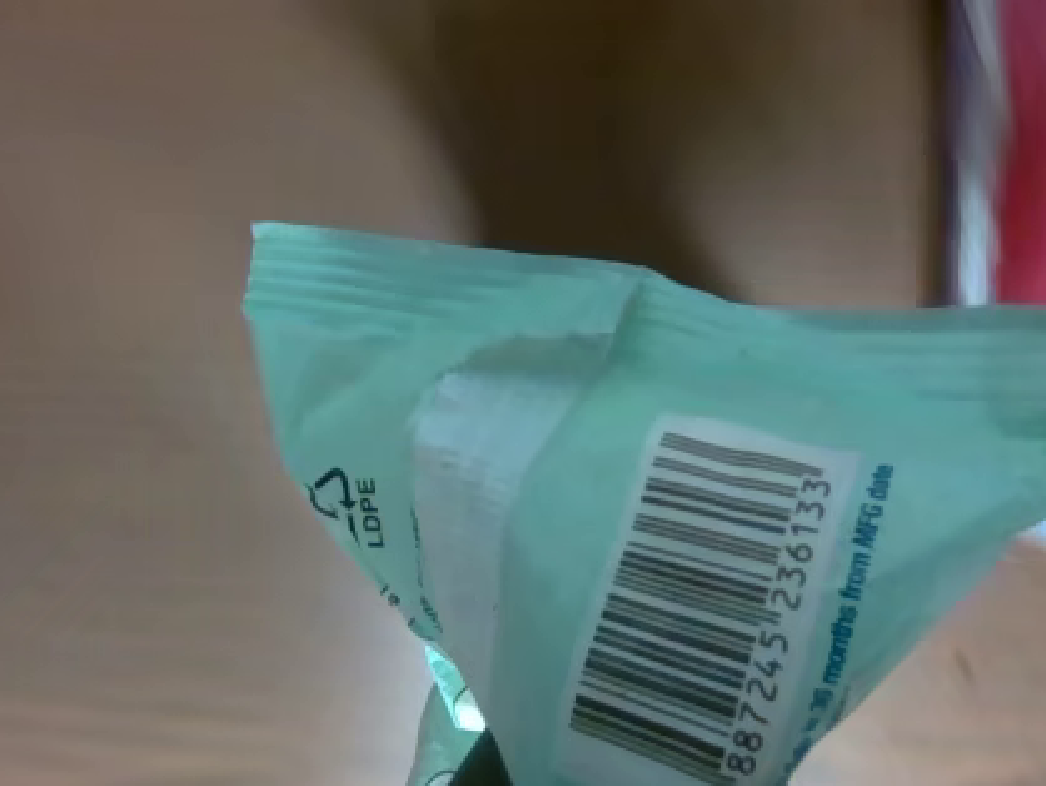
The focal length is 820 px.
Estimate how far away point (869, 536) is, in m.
0.068
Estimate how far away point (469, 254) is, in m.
0.089
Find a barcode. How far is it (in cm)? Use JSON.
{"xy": [686, 662], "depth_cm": 6.7}
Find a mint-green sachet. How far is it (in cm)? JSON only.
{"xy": [671, 491], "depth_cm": 7.1}
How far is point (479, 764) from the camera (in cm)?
7.5
